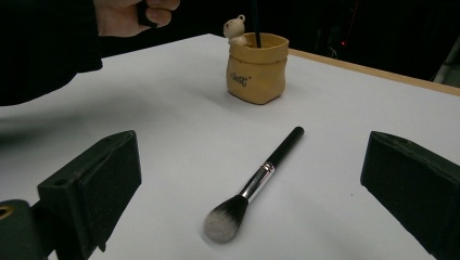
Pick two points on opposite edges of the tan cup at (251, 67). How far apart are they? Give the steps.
True span ≈ 7.5 cm
Endpoints: (228, 65), (284, 71)
Span in pixels = √((284 − 228)² + (71 − 65)²) = 56 px
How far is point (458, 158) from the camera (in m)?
0.224
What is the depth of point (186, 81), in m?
0.393
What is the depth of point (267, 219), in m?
0.177
